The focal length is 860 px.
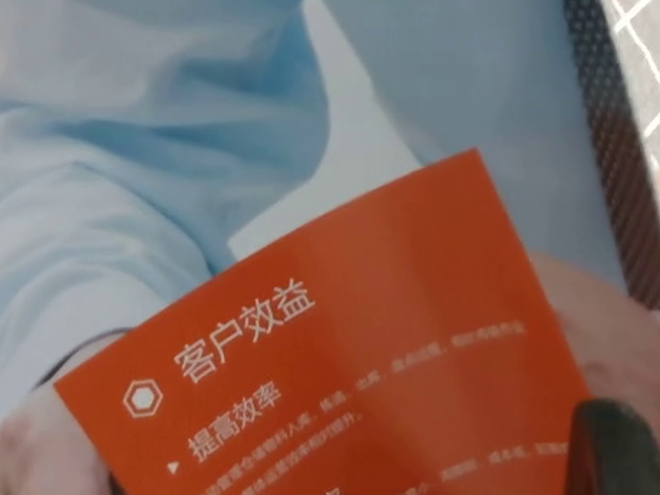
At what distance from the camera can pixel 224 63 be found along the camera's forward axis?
0.22 metres

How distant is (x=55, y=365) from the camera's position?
18.1cm

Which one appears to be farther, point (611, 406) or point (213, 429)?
point (213, 429)

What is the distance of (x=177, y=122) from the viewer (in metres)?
0.21

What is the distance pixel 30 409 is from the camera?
0.579 ft

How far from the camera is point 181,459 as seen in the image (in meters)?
0.19

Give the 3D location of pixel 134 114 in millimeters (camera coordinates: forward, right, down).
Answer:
(205, -46, -31)

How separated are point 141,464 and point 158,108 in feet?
0.27

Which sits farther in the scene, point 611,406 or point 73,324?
point 73,324

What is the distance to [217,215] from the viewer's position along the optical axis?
21.3cm

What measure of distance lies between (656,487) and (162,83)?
0.521 ft

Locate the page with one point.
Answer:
[337, 323]

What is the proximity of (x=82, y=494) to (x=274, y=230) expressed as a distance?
7.8cm

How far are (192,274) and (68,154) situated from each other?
0.04m

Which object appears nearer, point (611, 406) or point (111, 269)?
point (611, 406)

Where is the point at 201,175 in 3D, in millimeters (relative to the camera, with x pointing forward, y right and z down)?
(212, -31, -18)

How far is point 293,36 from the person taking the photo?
9.37 inches

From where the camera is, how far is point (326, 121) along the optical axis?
23.8 cm
